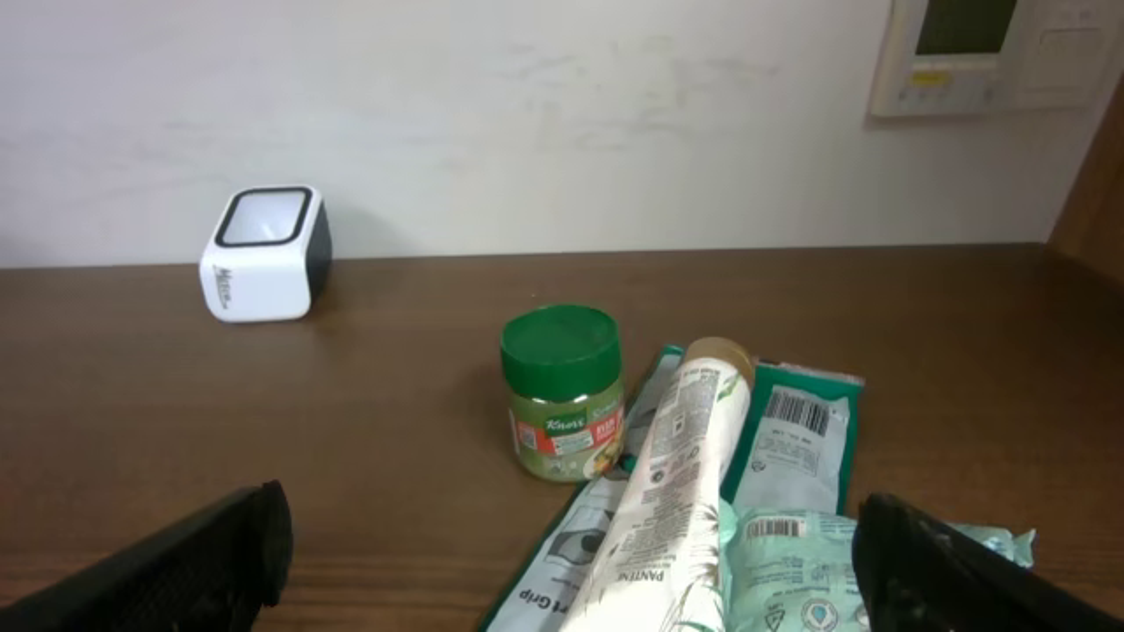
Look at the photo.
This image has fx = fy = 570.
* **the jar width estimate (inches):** 2.4
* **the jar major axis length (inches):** 3.9
